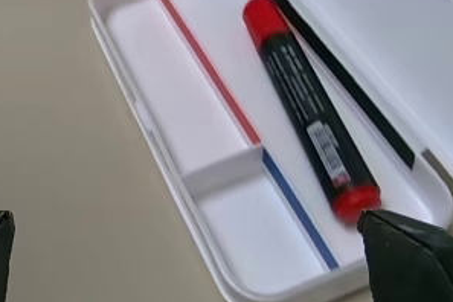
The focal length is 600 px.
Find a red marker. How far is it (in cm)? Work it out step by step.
Pixel: (305, 107)
Edge pixels: (292, 120), (328, 100)
Apparent size = √((328 - 292)² + (120 - 100)²) = 41 px
Physical size ≈ 1.6 cm
Depth = focal length × physical size / apparent size = 600 × 1.6 / 41 = 23.4 cm
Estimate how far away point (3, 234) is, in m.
0.119
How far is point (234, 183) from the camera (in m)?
0.240
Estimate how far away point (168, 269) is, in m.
0.227
